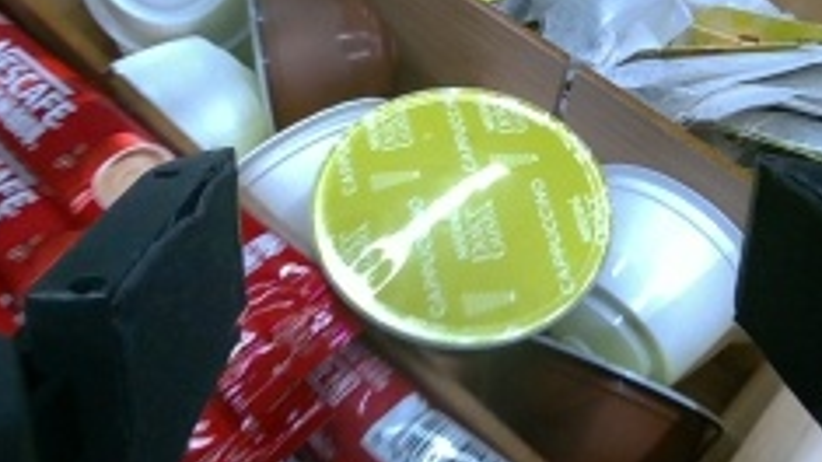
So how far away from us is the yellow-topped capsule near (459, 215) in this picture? 12.9 cm
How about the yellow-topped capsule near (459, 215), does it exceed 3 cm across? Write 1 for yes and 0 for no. 1
